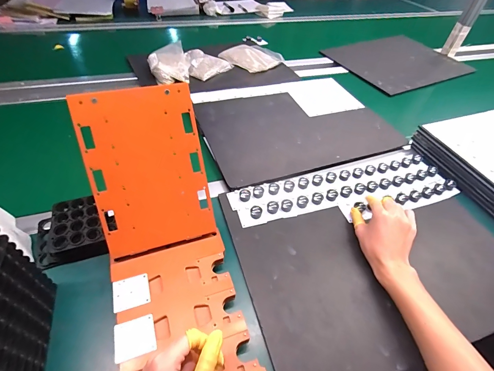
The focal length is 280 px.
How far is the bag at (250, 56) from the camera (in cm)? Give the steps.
Edges: (218, 55), (283, 60)
Real size ≈ 22.9 cm
Size in pixels = √((283 - 218)² + (60 - 55)²) = 65 px
Distance from the camera = focal length × real size / size in pixels = 280 × 22.9 / 65 = 98.6 cm
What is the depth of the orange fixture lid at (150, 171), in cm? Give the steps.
Edges: (124, 89), (162, 247)
Real size ≈ 24.0 cm
Size in pixels = √((162 - 124)² + (247 - 89)²) = 163 px
Distance from the camera = focal length × real size / size in pixels = 280 × 24.0 / 163 = 41.2 cm
